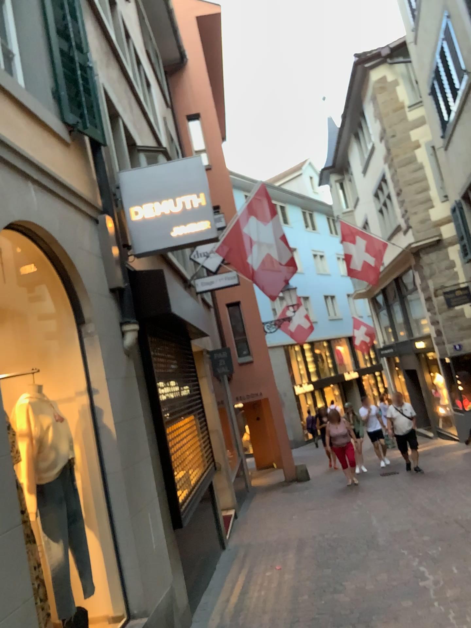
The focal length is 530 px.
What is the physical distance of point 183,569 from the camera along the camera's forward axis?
4789 mm

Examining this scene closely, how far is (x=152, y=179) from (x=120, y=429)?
2383mm

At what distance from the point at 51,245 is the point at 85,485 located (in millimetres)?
1609

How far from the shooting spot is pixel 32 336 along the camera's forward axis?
3898 millimetres

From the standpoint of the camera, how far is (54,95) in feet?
13.2

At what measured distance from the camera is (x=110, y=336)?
13.2 feet

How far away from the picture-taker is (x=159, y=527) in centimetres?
389

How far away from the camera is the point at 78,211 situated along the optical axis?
153 inches

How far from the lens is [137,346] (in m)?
4.36

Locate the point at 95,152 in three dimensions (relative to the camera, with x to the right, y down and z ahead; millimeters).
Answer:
(-1177, -1317, 4461)

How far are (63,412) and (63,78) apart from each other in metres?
2.62

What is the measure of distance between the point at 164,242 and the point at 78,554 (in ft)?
8.80

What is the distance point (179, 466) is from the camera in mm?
4867

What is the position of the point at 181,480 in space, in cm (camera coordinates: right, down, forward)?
(-49, 161, 486)

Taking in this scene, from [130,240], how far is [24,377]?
5.18 feet

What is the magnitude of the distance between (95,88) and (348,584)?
4890mm

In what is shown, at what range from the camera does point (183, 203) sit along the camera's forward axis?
4863 mm

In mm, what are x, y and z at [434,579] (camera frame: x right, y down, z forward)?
(1641, 2230, 4312)
